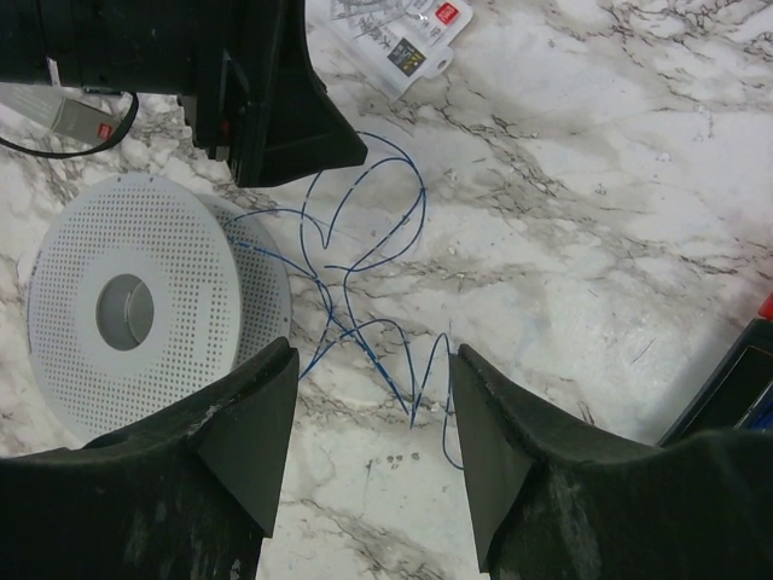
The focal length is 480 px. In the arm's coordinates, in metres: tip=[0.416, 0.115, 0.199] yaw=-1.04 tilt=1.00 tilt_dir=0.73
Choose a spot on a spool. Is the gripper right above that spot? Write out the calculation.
Spool: at (143, 244)
Going straight down, the gripper lands at: (465, 345)
Offset right in the image ≈ -0.212 m
Offset up in the image ≈ 0.073 m
Image right, in the arm's axes = (cos(yaw), sin(yaw)) = (cos(-1.04), sin(-1.04)) = (0.506, -0.862)
Image up, in the arm's axes = (-sin(yaw), cos(yaw)) = (0.862, 0.506)
Move = offset right × image right + offset up × image up = -0.212 × (0.506, -0.862) + 0.073 × (0.862, 0.506) = (-0.044, 0.220) m
New position = tip + move = (0.416, 0.115) + (-0.044, 0.220) = (0.372, 0.335) m
Distance to move = √((-0.044)² + 0.220²) = 0.224 m
Lined up (within 0.02 m)? 0.224 ≥ 0.02, so no
